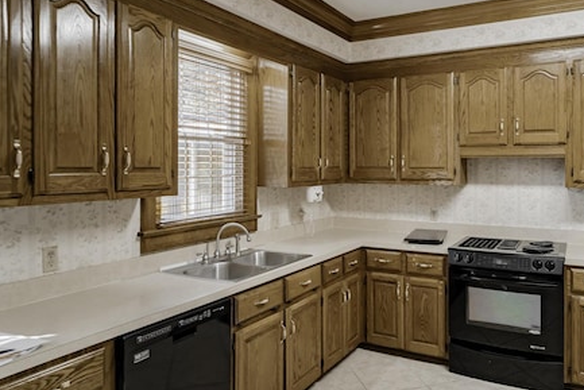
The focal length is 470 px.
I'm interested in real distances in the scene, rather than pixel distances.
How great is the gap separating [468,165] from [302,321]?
6.50 ft

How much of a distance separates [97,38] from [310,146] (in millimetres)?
1909

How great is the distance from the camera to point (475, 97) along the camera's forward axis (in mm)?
3585

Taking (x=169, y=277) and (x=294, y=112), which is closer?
(x=169, y=277)

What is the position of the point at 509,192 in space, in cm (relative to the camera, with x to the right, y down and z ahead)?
(182, -2, 376)

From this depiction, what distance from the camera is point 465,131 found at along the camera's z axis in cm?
364

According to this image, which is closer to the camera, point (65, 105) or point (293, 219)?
point (65, 105)

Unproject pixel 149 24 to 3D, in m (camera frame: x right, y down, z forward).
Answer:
(-0.70, -0.84, 2.35)

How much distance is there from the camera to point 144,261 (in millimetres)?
2761

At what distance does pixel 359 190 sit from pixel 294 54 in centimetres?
158

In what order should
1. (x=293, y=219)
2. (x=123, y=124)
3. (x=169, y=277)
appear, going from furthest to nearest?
(x=293, y=219) → (x=169, y=277) → (x=123, y=124)

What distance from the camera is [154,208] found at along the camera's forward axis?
2.81 metres

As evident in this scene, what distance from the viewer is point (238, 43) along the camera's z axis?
9.99 ft

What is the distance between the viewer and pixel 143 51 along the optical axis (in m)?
2.32

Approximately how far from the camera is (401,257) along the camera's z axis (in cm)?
367

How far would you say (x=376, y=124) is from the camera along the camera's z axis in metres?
4.08

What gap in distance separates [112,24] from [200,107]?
1.00 meters

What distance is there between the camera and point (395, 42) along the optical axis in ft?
12.9

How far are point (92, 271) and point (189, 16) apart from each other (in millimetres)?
1447

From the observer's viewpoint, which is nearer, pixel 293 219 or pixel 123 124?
pixel 123 124

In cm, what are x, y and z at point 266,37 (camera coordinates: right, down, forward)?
(-17, -110, 322)

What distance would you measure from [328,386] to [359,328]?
0.65 meters

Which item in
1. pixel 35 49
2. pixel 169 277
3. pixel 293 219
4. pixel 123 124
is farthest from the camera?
pixel 293 219
